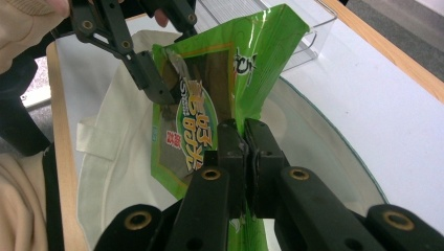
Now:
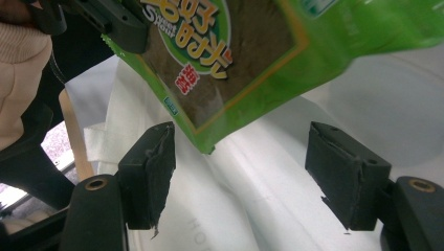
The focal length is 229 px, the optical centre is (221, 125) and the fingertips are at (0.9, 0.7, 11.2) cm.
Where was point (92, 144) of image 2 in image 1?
[82, 138]
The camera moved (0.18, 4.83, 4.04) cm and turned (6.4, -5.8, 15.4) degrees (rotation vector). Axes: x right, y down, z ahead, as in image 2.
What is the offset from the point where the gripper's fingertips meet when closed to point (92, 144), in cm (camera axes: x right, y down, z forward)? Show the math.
Match in image 1: (82, 138)
Lens distortion: small
Without the rotation = (82, 138) rotated by (-6.4, 5.8, -15.4) degrees = (121, 195)
Disparity in y = 195 - 144 = 51 px
Pixels from centre = 195 - 125 = 70 px
Depth = (focal length * move down - pixels from centre * move ahead) / disparity = (229 * 4.83 - 70 * 4.04) / 51 = (1106.07 - 282.8) / 51 = 823.27 / 51 = 16.1 cm
Right of the camera = (x - centre x) * depth / focal length = (92 - 221) * 16.1 / 229 = -9.1 cm
Down from the camera = (y - centre y) * depth / focal length = (144 - 125) * 16.1 / 229 = 1.3 cm
From the fingertips = (right, down, depth) - fingertips = (-9.1, 1.3, 16.1) - (0.9, 0.7, 11.2) = (-10.0, 0.6, 4.9) cm
Would the fingertips close on that exact spot? no
